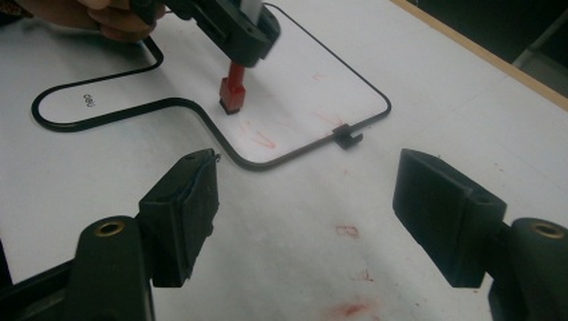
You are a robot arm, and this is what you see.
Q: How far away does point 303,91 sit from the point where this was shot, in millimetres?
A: Approximately 250 mm.
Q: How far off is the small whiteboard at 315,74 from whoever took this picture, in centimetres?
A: About 27.0 cm.
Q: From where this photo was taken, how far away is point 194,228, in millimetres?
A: Estimated at 79 mm.
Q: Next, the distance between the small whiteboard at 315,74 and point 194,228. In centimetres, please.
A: It comes to 22.2 cm.
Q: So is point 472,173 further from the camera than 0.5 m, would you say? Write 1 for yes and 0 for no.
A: 0
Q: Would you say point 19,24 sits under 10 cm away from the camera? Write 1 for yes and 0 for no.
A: 0
